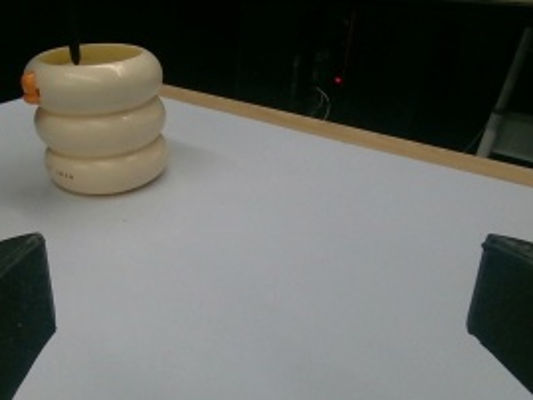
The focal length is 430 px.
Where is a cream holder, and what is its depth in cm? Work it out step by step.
Location: (98, 117)
Edge pixels: (36, 124), (166, 112)
Size in the image = sqrt((166 - 36)**2 + (124 - 112)**2) = 131 px
Physical size ~ 9.7 cm
Distance from the camera = focal length * physical size / size in the image = 430 * 9.7 / 131 = 31.8 cm
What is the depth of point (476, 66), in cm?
141.0
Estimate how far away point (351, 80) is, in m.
1.863
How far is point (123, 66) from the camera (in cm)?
29.8
